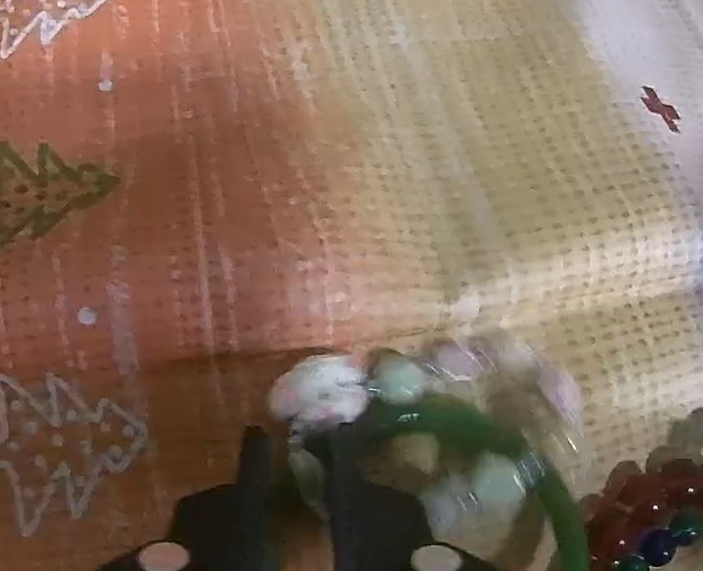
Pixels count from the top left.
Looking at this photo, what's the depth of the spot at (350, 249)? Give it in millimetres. The spot at (350, 249) sits about 138 millimetres away.
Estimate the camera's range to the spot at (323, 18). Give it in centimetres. Roughly 16.5 centimetres from the viewpoint.
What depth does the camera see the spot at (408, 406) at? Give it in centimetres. The camera is 12.7 centimetres from the spot at (408, 406).
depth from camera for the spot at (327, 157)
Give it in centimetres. The spot at (327, 157) sits about 14.7 centimetres away.
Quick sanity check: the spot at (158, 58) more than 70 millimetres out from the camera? Yes.
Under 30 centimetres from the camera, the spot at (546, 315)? Yes.
